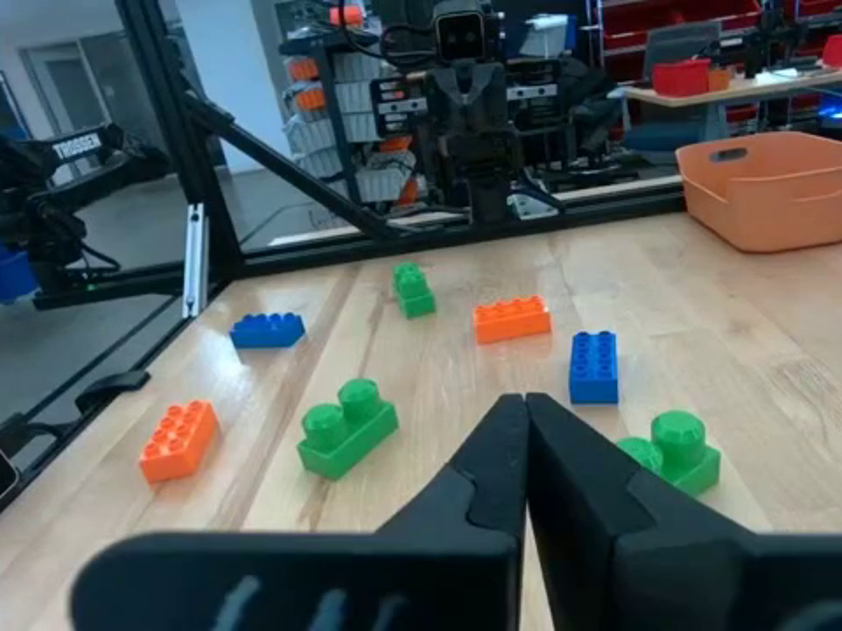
If the blue studded plastic brick seen at (593, 367) were spun around to face directly toward the orange block seen at (176, 446), which side of the picture would it be facing, right or left? left
If someone pokes the right side of the orange block seen at (176, 446) from the camera's perspective, does it slide farther or closer with respect to the blue studded plastic brick seen at (593, 367)? farther
